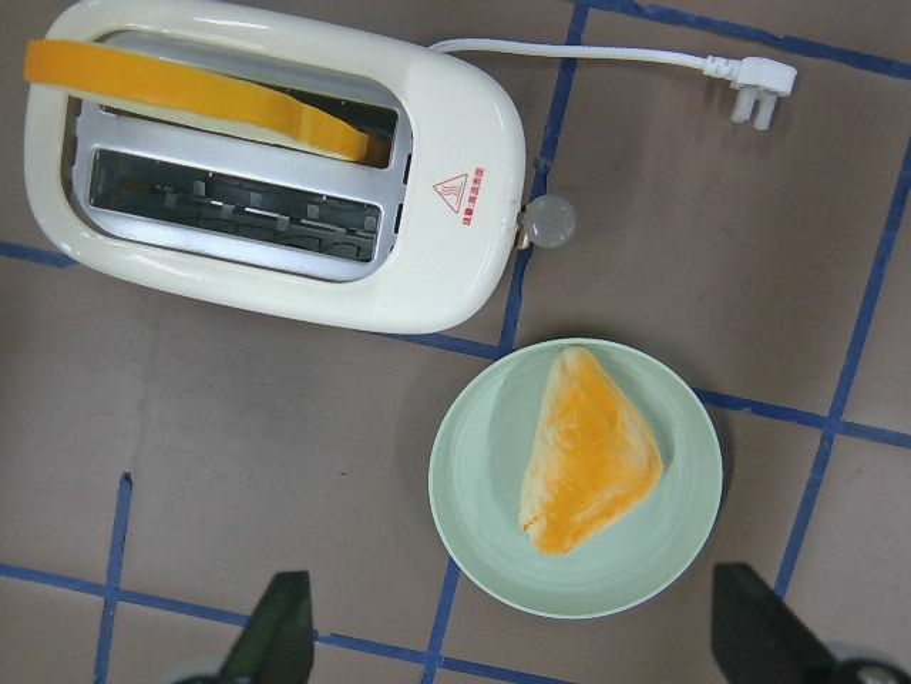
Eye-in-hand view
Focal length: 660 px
To aim at the white plug located at 763,79, where should the TCP go, across and up or down, in millimeters? Answer in a sentence. -> The offset is 177 mm right and 198 mm up.
Report the distance the white plug located at 763,79 lies ahead of the fingertips along the gripper's heading. Give it in millimeters. Tell me briefly. -> Approximately 266 mm.
